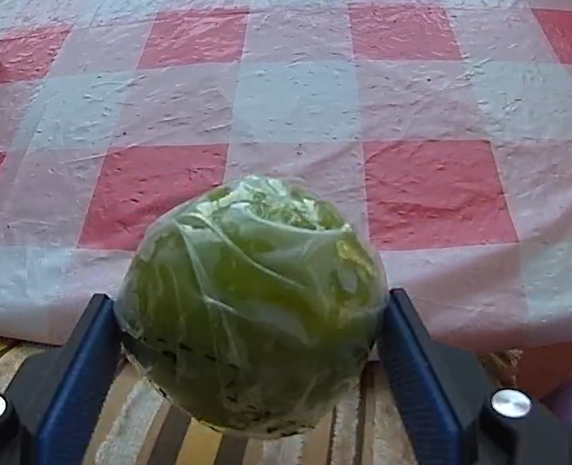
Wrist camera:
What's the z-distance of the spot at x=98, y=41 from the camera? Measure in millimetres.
279
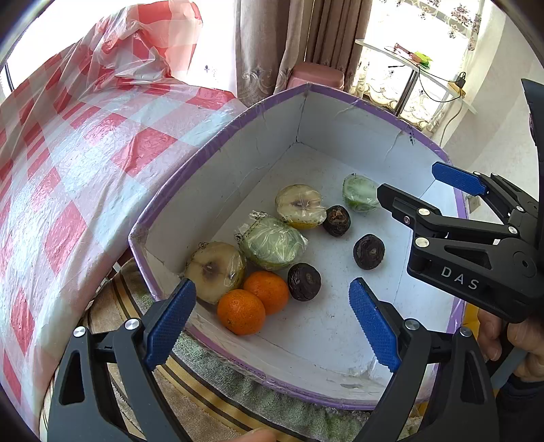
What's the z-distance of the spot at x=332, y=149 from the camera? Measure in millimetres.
322
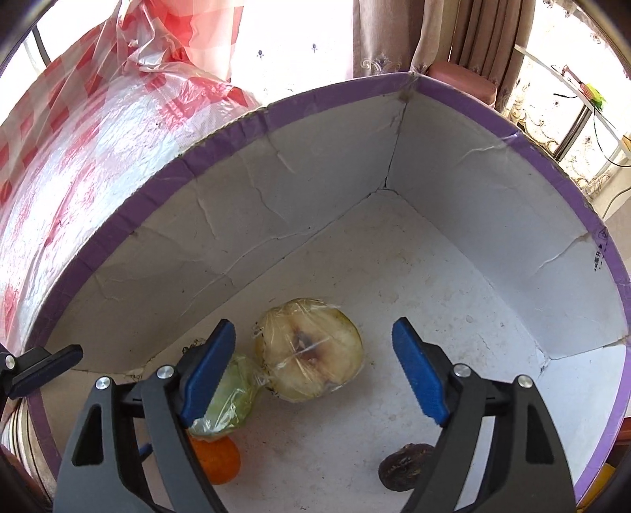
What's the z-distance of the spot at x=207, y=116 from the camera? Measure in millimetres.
98
